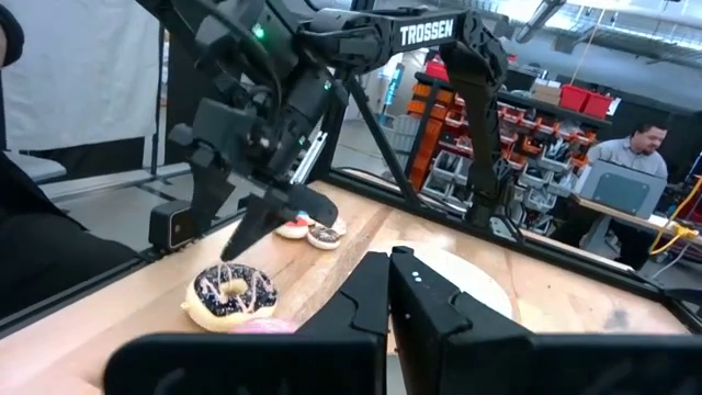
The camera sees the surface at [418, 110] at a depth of 2.7 metres.
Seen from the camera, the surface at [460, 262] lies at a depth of 0.5 metres.
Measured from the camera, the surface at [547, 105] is 2.0 metres away.
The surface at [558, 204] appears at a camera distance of 2.1 metres.
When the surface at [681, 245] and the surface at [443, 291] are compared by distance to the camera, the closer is the surface at [443, 291].
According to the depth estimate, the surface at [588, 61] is 3.9 metres from the camera.
